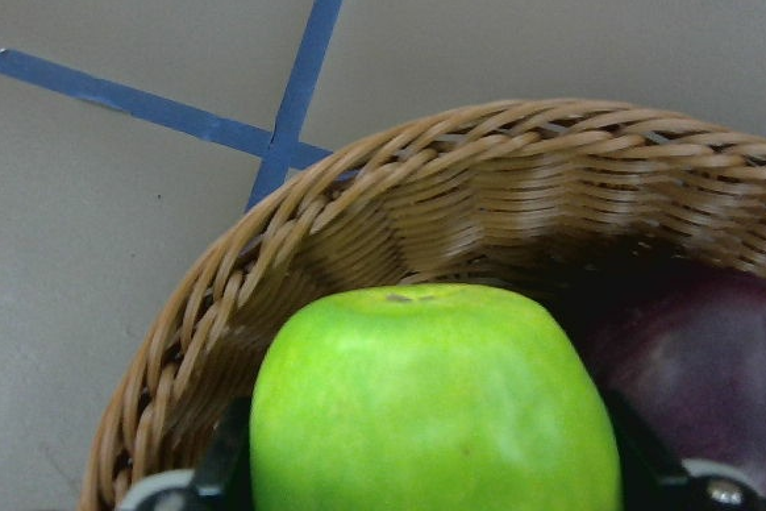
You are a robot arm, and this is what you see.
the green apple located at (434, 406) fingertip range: 2.5 centimetres.
